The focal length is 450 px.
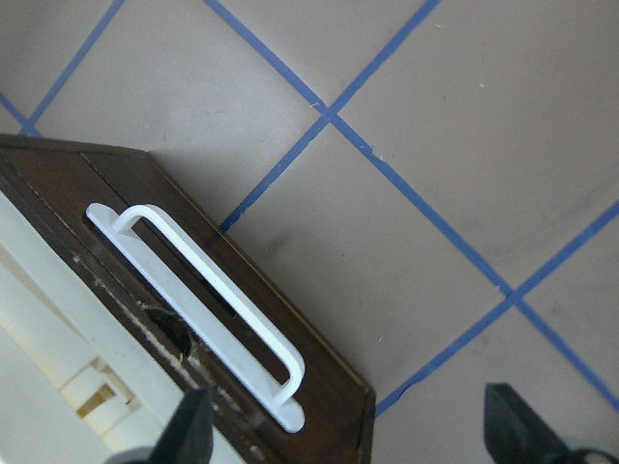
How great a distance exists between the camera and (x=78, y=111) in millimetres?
477

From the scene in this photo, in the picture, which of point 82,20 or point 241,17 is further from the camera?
point 82,20

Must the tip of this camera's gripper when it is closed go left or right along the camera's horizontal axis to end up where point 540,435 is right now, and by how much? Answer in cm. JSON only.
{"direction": "right", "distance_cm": 4.5}

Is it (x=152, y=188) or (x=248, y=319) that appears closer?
(x=248, y=319)

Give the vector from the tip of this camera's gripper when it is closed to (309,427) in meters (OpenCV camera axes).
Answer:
(-0.013, 0.079, 0.157)

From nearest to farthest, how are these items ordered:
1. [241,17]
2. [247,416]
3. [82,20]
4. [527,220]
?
1. [247,416]
2. [527,220]
3. [241,17]
4. [82,20]

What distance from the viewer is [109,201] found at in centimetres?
33.7

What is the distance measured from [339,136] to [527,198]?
0.18 metres

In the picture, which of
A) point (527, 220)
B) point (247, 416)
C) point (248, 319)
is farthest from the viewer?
point (527, 220)

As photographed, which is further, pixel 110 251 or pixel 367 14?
pixel 367 14

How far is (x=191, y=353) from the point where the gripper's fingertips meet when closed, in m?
0.14

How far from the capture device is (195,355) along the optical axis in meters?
0.28

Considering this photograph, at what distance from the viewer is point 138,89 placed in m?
0.46

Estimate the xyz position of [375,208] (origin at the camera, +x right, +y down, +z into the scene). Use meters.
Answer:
(0.062, -0.024, 0.428)

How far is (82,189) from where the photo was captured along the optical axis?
0.32 metres

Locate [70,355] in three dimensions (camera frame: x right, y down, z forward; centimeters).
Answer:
(-11.9, 6.0, 22.2)

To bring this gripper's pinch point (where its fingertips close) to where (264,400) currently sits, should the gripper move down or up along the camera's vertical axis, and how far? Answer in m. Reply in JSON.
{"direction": "down", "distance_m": 0.049}

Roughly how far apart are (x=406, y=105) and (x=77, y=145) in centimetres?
28.4

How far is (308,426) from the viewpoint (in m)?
0.32

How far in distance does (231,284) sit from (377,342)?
0.647 feet

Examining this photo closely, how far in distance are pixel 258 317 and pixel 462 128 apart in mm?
252

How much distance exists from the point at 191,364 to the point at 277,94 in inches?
10.74

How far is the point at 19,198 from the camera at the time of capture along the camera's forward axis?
26.4 centimetres

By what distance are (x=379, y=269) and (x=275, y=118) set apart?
0.584 ft

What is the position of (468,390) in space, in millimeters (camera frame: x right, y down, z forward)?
(151, 150, 431)

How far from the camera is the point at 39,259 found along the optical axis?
0.25 metres

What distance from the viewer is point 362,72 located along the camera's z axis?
1.363 ft
